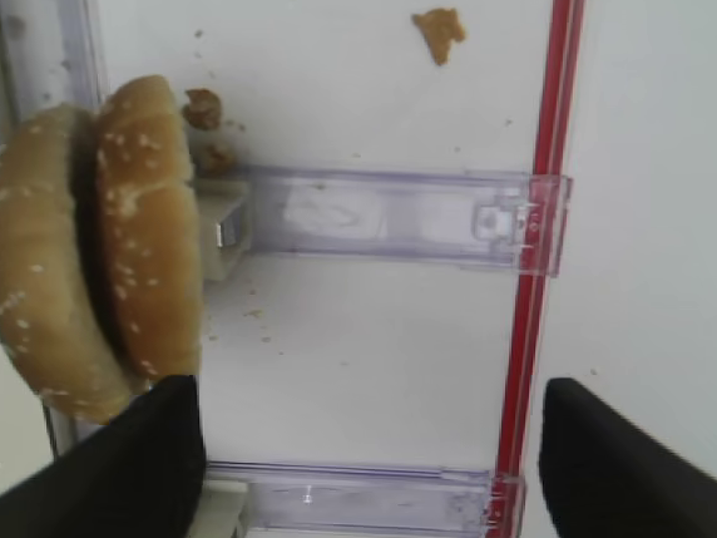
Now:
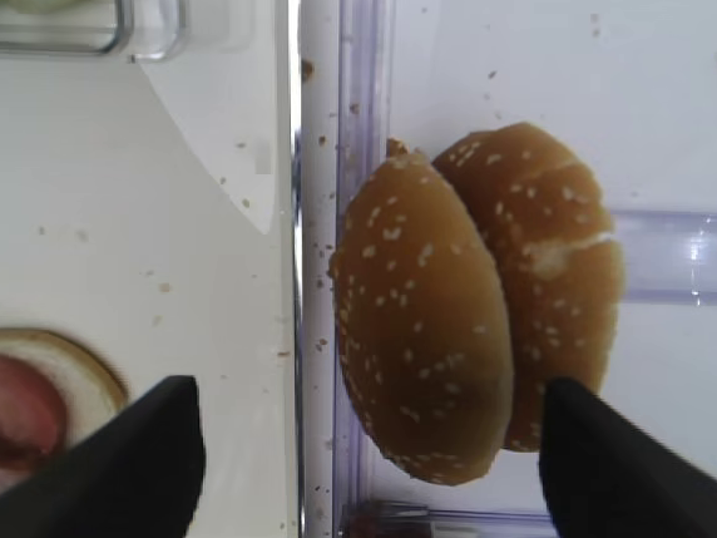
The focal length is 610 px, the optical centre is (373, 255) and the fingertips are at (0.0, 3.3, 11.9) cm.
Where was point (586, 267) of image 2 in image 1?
[153, 210]
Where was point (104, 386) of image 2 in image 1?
out of view
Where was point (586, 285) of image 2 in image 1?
[154, 227]
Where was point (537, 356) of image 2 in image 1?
[123, 296]
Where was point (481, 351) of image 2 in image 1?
[43, 289]
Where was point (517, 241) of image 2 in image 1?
[106, 186]
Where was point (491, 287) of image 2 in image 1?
[54, 229]
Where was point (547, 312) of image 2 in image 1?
[125, 254]
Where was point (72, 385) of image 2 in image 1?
out of view
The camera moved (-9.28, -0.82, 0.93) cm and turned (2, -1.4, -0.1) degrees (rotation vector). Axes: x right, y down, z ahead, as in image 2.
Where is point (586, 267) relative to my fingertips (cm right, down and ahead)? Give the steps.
In image 1: (153, 210)
Lens distortion: small
With the camera's turn undone = (153, 210) rotated by (-2, 1.4, 0.1) degrees = (170, 231)
Parallax in x = 170 - 586 = -416 px
Pixels from centre = 170 - 373 = -203 px
Depth = (focal length * move right - pixels from centre * move ahead) / parallax = (610 * (-9.28) - (-203) * 0.93) / (-416) = (-5660.8 - (-188.79)) / (-416) = -5472.01 / (-416) = 13.2 cm
Right of the camera = (x - centre x) * depth / focal length = (586 - 373) * 13.2 / 610 = 4.6 cm
Down from the camera = (y - centre y) * depth / focal length = (267 - 255) * 13.2 / 610 = 0.3 cm
Offset = (right, down, depth) - fingertips = (4.6, 0.3, 13.2) - (0.0, 3.3, 11.9) = (4.6, -3.0, 1.3) cm
Between the fingers? no
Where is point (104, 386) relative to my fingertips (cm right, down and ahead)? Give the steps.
In image 1: out of view, so can't triangulate
Depth ≈ 23.2 cm
Right of the camera ≈ -10.1 cm
Down from the camera ≈ 4.9 cm
Offset = (right, down, depth) - fingertips = (-10.1, 4.9, 23.2) - (0.0, 3.3, 11.9) = (-10.1, 1.6, 11.3) cm
Between the fingers? no
